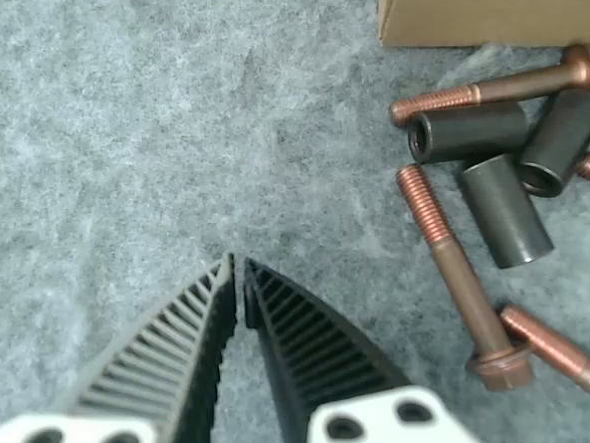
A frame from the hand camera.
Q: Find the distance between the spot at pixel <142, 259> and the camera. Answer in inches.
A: 6.1
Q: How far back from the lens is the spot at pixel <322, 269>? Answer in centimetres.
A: 15.3
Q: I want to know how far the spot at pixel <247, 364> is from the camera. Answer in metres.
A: 0.147
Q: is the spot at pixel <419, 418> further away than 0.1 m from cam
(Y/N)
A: N
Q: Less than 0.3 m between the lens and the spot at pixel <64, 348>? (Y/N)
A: Y
